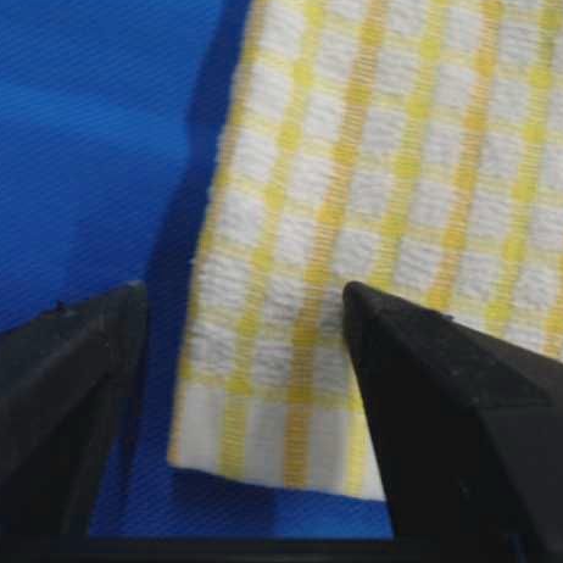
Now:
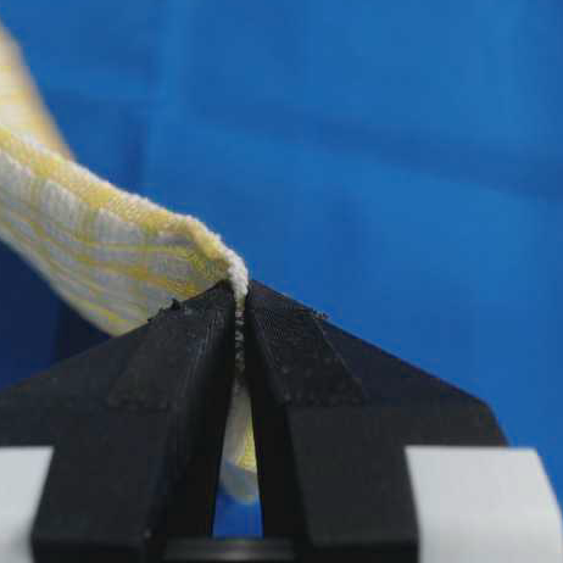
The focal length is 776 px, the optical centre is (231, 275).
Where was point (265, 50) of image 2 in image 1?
out of view
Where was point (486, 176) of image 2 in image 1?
out of view
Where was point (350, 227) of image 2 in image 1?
out of view
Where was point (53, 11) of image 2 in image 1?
out of view
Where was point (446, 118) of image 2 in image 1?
out of view
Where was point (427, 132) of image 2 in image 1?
out of view
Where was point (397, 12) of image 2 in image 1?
out of view
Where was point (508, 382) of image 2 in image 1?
out of view
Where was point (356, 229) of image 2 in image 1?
out of view
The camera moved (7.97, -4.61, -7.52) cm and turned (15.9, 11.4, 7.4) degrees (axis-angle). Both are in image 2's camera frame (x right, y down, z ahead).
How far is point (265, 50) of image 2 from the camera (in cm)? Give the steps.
Same point in image 1: out of view, so can't triangulate
Depth ≈ 33.4 cm
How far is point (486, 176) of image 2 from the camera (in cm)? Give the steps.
Same point in image 1: out of view, so can't triangulate
Depth ≈ 34.6 cm
